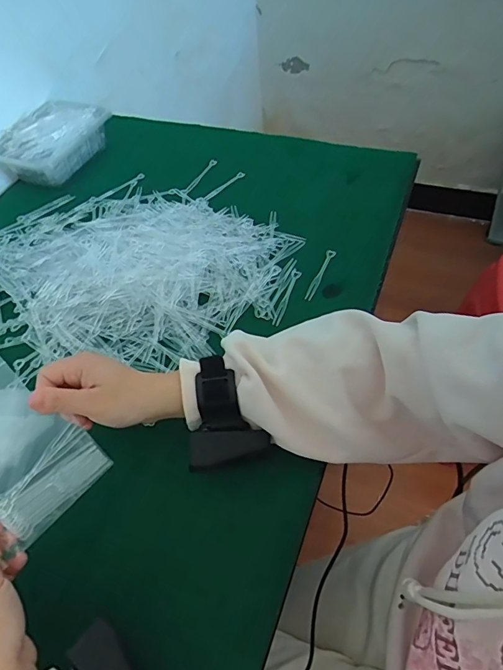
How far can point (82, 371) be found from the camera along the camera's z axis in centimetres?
37.6

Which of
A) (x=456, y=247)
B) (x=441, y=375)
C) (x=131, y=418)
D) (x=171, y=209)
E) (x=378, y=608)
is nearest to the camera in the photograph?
(x=441, y=375)

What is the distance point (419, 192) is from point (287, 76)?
2.056ft

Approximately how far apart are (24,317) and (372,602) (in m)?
0.525

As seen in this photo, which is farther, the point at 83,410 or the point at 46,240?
the point at 46,240

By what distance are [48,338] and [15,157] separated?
0.333 m

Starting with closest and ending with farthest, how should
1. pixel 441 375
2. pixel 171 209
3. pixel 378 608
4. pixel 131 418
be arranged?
pixel 441 375, pixel 131 418, pixel 378 608, pixel 171 209

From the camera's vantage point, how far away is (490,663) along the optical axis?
0.874ft

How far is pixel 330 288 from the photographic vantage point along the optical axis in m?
0.524

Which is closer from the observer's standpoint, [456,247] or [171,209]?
[171,209]

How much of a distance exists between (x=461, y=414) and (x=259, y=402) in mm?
158

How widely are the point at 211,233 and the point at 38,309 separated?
23.1 cm

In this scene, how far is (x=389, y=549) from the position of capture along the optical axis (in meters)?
0.525

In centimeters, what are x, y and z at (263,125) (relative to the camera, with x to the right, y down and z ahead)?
(4.9, -84.3, 174.1)

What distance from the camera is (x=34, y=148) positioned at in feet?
2.136

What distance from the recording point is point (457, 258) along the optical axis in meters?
1.525

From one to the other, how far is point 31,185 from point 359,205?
517 millimetres

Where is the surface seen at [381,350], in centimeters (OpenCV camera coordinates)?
(11.3, 1.3, 37.7)

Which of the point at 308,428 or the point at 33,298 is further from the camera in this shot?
the point at 33,298

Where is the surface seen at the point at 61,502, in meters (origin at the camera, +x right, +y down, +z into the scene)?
(-0.158, 0.139, 0.361)

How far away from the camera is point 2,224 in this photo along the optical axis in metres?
0.648

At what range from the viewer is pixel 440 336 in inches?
13.56

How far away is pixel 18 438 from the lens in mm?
442
